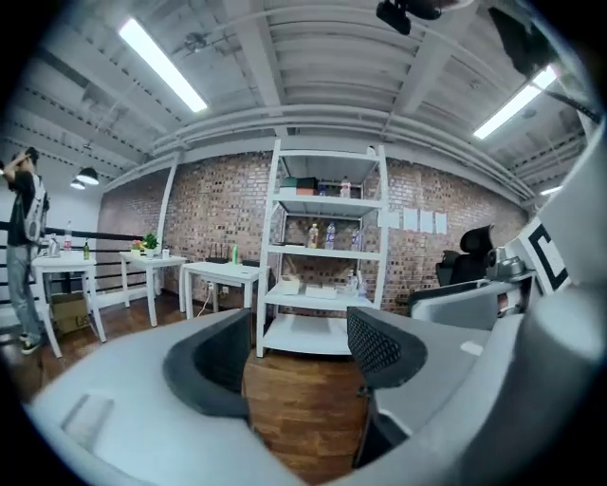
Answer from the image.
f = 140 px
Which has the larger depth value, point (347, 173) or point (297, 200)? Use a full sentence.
Measured from the camera, the farther of point (347, 173) and point (297, 200) is point (347, 173).
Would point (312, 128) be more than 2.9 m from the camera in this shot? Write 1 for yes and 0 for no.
0
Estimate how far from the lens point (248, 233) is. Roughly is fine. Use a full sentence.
Seen from the camera, point (248, 233) lies at a depth of 1.7 m.
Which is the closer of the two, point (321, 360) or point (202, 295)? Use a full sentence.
For point (321, 360) versus point (202, 295), closer to the camera is point (321, 360).
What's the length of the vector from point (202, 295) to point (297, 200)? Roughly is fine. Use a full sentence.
The distance separating point (202, 295) and point (297, 200) is roughly 1.9 m.
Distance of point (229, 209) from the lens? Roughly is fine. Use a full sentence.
The distance from the camera to point (229, 209) comes out to 1.7 m.
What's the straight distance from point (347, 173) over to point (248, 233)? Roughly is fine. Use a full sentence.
The distance separating point (347, 173) and point (248, 233) is roughly 1.3 m.
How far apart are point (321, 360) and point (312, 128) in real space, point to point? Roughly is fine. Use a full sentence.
The straight-line distance between point (321, 360) and point (312, 128) is 2.7 m.
